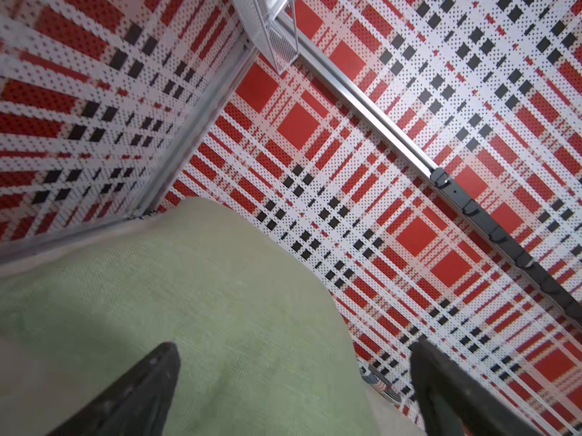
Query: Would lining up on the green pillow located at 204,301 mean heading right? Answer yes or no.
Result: No.
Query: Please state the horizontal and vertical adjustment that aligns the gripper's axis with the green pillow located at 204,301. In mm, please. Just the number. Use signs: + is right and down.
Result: -88, 95
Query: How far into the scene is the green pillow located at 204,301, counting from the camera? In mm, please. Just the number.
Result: 245
